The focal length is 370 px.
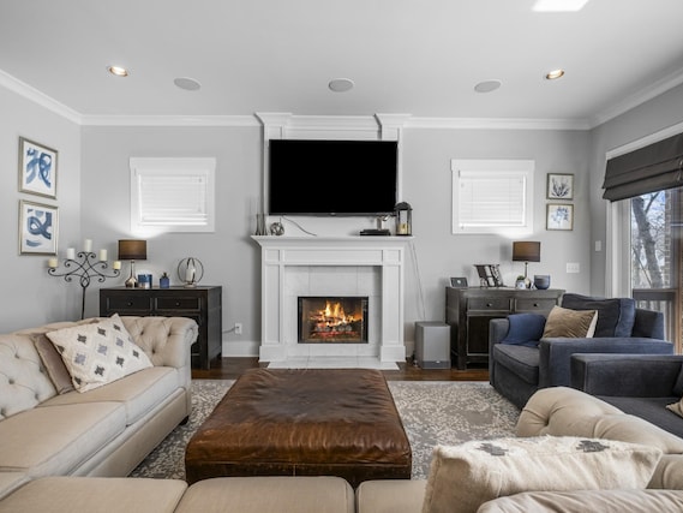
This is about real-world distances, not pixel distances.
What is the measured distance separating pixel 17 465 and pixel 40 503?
34 centimetres

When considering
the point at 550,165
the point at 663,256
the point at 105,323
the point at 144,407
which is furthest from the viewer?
the point at 550,165

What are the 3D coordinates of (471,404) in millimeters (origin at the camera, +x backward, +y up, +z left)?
(-2985, -1191, -1045)

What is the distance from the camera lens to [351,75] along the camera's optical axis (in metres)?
3.37

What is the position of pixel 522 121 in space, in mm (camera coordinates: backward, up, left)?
(-4447, 1615, -2173)

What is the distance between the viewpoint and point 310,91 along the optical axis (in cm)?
370

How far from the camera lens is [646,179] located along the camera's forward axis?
3.59m

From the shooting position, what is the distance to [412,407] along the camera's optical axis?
2906mm

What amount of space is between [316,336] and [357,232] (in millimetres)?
1364

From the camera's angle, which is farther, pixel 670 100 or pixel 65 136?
pixel 65 136

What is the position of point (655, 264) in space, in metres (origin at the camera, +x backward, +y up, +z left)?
(-3.68, -0.08, -3.10)

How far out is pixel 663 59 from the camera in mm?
3111

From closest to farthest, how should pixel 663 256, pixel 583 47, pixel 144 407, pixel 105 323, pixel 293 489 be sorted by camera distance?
1. pixel 293 489
2. pixel 144 407
3. pixel 105 323
4. pixel 583 47
5. pixel 663 256

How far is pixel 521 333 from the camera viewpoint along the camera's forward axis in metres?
3.25

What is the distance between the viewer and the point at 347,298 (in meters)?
4.48

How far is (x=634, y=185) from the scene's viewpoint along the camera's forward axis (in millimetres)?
3738

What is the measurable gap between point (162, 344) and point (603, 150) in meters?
4.95

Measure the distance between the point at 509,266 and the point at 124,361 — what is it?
4089 millimetres

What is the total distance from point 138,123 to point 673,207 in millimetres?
5716

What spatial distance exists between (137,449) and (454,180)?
402 cm

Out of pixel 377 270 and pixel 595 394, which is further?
pixel 377 270

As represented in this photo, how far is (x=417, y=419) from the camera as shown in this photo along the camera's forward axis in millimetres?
2679
